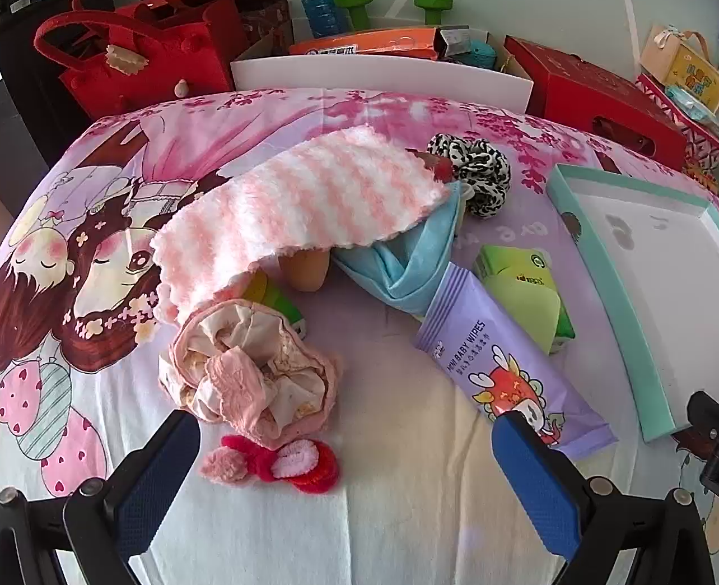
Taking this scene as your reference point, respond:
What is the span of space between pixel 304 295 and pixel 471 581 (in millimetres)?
184

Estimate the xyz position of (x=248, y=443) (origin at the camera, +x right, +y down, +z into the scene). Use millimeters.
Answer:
(-50, 68, 139)

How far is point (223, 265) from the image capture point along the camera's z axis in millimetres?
142

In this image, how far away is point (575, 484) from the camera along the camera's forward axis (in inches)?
2.44

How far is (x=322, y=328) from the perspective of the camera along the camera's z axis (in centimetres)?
19.1

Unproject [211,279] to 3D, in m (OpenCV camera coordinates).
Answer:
(-0.065, -0.006, 0.143)

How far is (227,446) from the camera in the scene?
0.458 feet

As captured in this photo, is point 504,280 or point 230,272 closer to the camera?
point 230,272

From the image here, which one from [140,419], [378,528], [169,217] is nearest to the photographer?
[378,528]

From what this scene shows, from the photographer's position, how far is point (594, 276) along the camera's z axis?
0.693ft

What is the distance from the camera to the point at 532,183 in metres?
0.275

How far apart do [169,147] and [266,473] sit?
0.333 m

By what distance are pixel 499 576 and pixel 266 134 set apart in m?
0.387

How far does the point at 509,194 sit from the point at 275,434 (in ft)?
0.828

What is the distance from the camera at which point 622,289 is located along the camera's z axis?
177 millimetres

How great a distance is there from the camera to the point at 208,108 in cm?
35.5

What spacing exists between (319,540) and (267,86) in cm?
49.6

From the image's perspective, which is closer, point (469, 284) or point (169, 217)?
point (469, 284)

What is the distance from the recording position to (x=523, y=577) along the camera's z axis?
0.113m

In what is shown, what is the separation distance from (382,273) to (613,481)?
18.2 centimetres

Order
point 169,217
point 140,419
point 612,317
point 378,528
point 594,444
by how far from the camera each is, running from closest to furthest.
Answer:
point 594,444, point 378,528, point 140,419, point 612,317, point 169,217

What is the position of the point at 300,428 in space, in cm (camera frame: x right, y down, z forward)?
(-2.7, 6.3, 14.9)

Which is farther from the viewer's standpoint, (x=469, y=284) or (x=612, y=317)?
(x=612, y=317)
